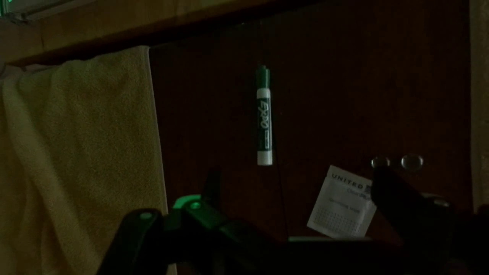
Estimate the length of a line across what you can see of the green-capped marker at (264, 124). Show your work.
True size: about 12.5 cm
Edges: (263, 65), (265, 165)
Size in the image = sqrt((265 - 263)^2 + (165 - 65)^2) = 100 px
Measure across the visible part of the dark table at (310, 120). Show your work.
True size: about 38.0 cm
Edges: (160, 139), (470, 100)
Size in the image = sqrt((470 - 160)^2 + (139 - 100)^2) = 312 px
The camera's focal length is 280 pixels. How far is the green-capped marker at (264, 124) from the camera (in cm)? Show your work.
Depth = focal length * true size / size in the image = 280 * 12.5 / 100 = 35.0 cm
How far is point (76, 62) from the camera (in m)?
0.438
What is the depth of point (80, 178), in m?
0.440
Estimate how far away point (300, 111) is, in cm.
34.4
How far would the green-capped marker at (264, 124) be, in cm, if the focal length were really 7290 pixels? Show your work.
Depth = focal length * true size / size in the image = 7290 * 12.5 / 100 = 911.2 cm
